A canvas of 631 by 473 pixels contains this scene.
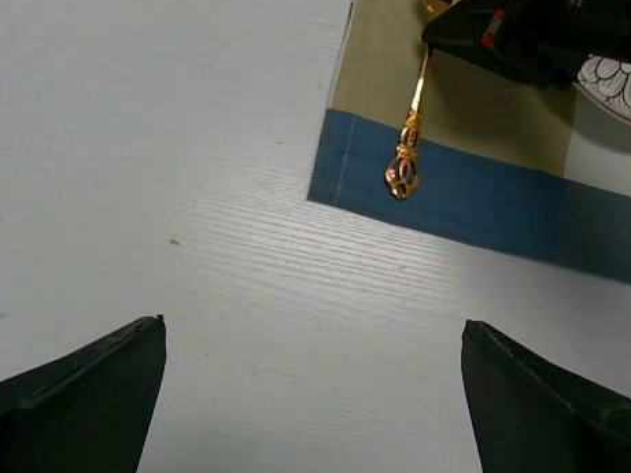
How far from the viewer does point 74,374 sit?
100 mm

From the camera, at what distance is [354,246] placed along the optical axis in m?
0.378

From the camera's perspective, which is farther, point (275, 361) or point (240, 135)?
point (240, 135)

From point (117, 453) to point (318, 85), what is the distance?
32.6 centimetres

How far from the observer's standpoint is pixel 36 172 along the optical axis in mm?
373

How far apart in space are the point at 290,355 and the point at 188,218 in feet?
0.383

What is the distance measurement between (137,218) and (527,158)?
11.10 inches

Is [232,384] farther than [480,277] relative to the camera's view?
No

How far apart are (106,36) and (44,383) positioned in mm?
357

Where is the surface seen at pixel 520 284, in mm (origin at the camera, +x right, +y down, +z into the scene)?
(148, 35, 381)

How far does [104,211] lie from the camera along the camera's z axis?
14.60 inches

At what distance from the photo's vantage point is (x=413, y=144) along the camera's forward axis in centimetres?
39.1

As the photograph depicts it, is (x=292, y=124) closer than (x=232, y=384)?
No

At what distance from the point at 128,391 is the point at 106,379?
0.52 inches

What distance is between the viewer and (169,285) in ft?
1.196

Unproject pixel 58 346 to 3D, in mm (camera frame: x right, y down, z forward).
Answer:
(-169, 72, 352)

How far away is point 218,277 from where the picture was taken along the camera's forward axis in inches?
14.48

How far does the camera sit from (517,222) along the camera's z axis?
38.7cm

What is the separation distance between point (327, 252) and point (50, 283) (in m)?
0.186

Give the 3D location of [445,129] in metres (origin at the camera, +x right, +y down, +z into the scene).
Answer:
(0.095, -0.078, 0.395)

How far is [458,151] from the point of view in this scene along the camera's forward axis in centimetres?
39.3
